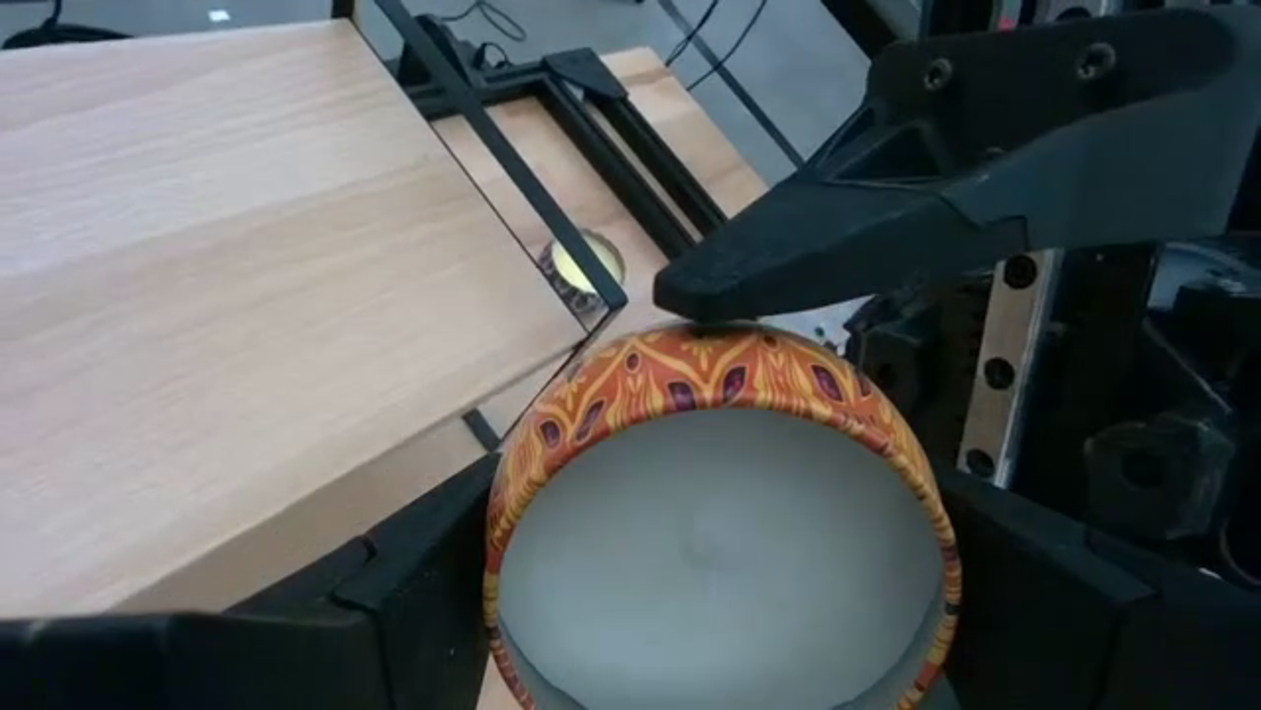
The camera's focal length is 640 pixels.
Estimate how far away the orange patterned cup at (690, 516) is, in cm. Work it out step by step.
Actual size ≈ 5.7 cm
Edges: (489, 516), (946, 516)
Size in the image = 946 − 489 = 457 px
Depth = focal length × actual size / size in the image = 640 × 5.7 / 457 = 8.0 cm
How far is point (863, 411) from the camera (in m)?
0.076
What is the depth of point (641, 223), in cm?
54.4
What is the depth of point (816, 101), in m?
2.483
